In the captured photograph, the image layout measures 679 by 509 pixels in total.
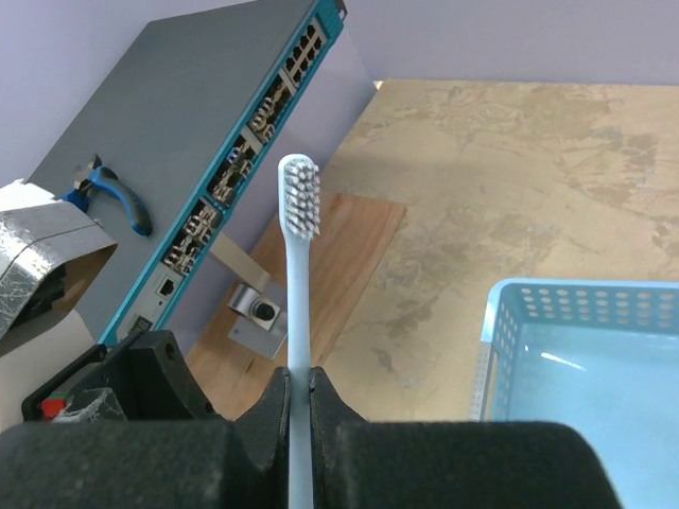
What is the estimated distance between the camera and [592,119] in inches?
23.17

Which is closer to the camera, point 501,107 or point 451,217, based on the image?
point 451,217

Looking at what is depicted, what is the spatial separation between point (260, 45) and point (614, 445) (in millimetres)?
470

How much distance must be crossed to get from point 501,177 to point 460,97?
18.4 cm

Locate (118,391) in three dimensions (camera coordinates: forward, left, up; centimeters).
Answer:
(17.2, 8.6, -5.3)

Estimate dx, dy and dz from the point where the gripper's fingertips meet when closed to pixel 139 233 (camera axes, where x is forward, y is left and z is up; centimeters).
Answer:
(19.6, 14.0, 5.4)

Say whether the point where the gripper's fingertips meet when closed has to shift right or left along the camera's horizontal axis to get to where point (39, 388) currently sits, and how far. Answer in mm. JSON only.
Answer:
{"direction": "left", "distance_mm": 92}

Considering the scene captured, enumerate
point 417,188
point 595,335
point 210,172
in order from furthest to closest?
1. point 417,188
2. point 595,335
3. point 210,172

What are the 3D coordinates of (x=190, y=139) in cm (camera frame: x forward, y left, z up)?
(39.0, 12.9, 9.9)

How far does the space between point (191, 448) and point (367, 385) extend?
52.7cm

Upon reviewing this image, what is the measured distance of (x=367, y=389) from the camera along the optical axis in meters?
0.537

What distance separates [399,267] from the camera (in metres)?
0.606

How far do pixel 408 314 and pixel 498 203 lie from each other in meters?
0.179

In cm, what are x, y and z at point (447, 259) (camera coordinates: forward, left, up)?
(57.9, -13.2, -0.6)

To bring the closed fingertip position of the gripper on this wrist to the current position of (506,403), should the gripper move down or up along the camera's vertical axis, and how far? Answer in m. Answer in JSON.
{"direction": "down", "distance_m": 0.103}

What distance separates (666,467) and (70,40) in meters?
0.725

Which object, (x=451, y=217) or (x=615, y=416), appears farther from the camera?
(x=451, y=217)

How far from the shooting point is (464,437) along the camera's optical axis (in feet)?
0.115

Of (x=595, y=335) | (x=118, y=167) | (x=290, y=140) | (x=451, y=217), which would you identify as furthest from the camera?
(x=290, y=140)

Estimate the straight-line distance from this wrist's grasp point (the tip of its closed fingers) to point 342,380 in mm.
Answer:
429

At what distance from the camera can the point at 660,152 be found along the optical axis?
0.525 metres

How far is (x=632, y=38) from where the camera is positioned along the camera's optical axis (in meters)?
0.544

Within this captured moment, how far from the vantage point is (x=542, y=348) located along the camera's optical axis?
0.470 meters

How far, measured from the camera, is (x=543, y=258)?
0.523m

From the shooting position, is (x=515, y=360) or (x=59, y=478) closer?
(x=59, y=478)

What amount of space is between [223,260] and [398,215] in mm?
247

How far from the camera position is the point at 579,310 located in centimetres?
43.8
